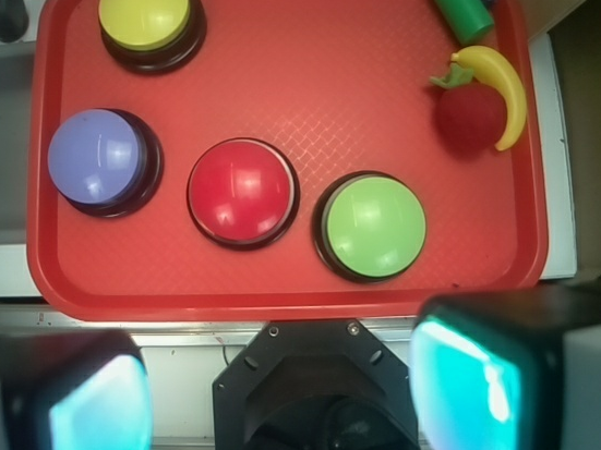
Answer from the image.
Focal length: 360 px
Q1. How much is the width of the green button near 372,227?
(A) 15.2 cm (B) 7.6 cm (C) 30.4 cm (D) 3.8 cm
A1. (B) 7.6 cm

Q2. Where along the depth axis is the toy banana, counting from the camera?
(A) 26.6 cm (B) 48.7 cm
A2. (A) 26.6 cm

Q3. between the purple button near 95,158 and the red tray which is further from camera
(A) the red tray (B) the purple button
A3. (A) the red tray

